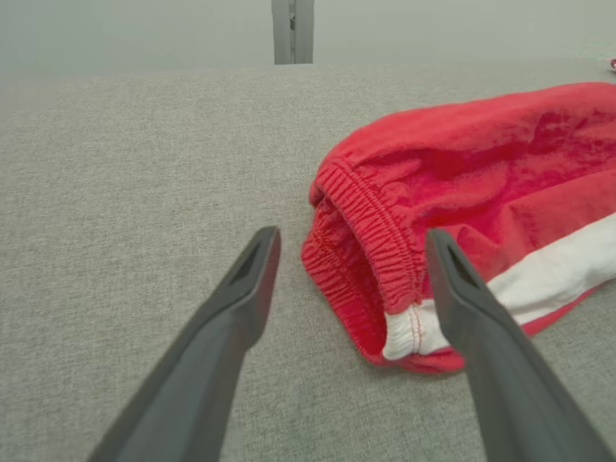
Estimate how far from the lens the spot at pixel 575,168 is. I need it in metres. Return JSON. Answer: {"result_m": 0.185}
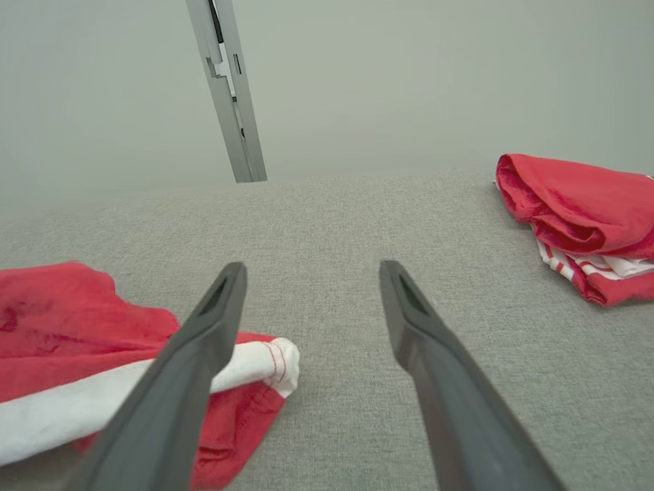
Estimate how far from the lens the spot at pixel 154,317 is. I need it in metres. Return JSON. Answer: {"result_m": 0.194}
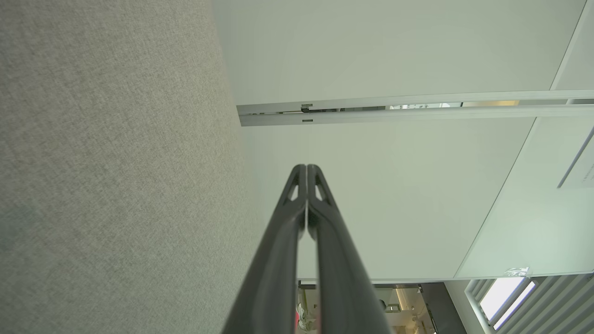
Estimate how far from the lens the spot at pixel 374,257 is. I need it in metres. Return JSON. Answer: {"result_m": 1.094}
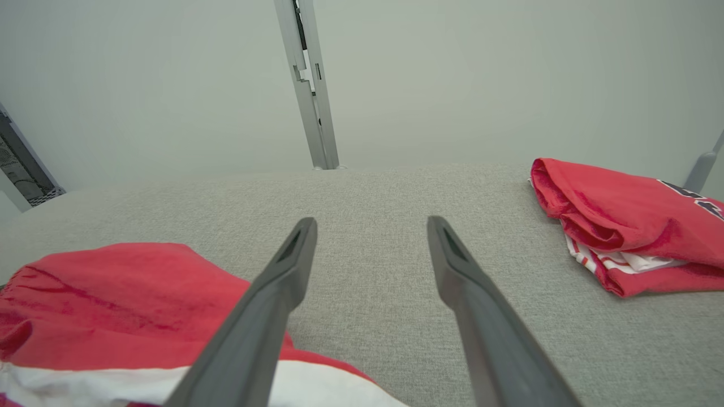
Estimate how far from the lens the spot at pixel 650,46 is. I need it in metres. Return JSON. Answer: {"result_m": 0.546}
